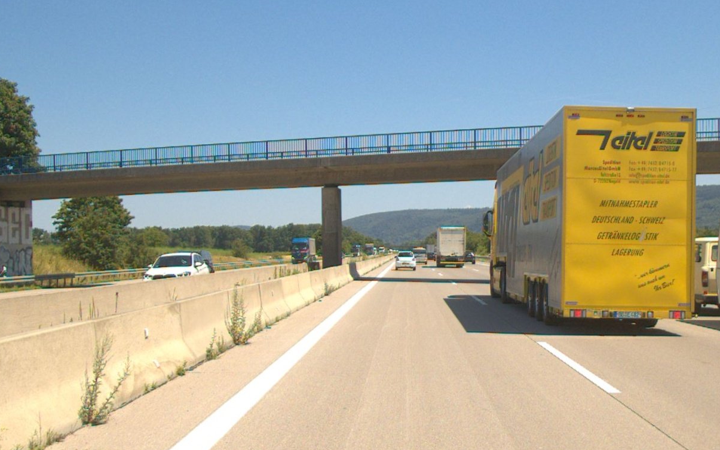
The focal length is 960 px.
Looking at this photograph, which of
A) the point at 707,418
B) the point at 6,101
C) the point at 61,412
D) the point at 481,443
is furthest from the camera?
the point at 6,101

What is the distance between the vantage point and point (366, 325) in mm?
19595

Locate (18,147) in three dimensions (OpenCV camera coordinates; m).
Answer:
(-24.88, -5.36, 72.68)

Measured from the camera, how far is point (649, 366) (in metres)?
12.7

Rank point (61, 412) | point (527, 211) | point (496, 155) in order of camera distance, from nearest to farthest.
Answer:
point (61, 412), point (527, 211), point (496, 155)

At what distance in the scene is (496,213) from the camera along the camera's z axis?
3212 cm

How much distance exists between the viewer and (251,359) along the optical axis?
13640 mm

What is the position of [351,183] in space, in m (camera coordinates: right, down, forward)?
(-0.44, -2.21, 54.07)

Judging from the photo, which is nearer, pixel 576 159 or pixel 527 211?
pixel 576 159

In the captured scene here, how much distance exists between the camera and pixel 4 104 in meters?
72.7

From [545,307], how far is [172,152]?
38215 millimetres

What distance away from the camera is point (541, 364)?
42.1ft

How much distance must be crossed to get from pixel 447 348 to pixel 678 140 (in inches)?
1297

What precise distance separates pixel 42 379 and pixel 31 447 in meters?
0.93

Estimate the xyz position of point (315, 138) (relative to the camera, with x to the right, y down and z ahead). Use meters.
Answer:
(-2.38, -4.41, 52.16)

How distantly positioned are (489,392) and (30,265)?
6059 centimetres

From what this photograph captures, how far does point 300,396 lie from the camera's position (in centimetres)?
1023

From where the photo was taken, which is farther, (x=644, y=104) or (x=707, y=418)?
(x=644, y=104)

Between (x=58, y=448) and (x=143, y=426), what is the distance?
1038mm

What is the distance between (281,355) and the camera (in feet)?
46.4

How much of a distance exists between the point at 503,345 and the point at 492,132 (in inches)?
1320

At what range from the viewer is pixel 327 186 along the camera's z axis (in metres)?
53.8

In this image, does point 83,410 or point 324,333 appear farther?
point 324,333
